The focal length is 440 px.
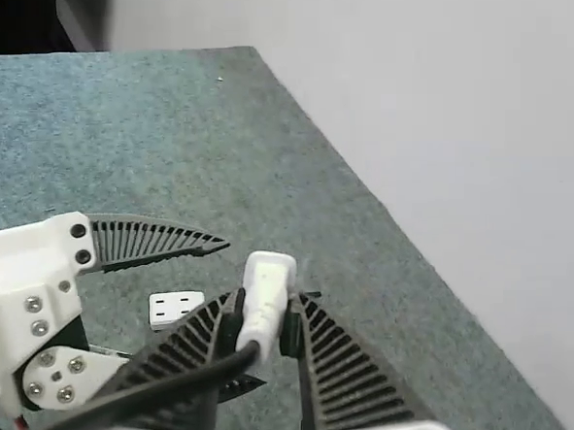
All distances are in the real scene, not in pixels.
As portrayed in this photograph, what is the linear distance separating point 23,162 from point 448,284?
1.707 feet

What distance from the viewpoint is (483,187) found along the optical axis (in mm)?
495

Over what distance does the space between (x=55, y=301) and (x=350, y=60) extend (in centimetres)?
54.4

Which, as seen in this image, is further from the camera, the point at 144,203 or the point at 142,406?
the point at 144,203

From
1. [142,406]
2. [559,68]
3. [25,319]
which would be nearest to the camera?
[142,406]

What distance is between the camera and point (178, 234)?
203mm

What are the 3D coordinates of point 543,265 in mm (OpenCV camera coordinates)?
(272, 54, 460)

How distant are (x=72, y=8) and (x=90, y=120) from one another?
127.8cm

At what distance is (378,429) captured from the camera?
7.7 cm

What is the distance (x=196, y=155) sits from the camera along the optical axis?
0.569 m

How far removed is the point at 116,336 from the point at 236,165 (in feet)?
0.879

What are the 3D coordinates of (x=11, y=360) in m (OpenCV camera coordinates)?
(-0.095, 0.050, 0.153)

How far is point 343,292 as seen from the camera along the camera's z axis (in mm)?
504

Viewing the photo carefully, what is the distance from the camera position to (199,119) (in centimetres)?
61.5

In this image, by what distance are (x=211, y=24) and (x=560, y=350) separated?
80.9 cm

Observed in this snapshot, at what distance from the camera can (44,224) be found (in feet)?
0.564

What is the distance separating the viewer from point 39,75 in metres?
0.570

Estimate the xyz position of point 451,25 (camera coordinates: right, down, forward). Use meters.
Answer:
(0.181, -0.209, 0.483)

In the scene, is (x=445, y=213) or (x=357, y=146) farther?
(x=357, y=146)

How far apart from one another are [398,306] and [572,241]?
19.3cm

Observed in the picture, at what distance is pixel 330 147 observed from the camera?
0.672 m

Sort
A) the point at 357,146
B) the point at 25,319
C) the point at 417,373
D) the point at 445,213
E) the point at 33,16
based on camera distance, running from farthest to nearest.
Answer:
the point at 33,16 → the point at 357,146 → the point at 445,213 → the point at 417,373 → the point at 25,319

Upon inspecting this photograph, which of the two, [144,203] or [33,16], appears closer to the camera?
[144,203]
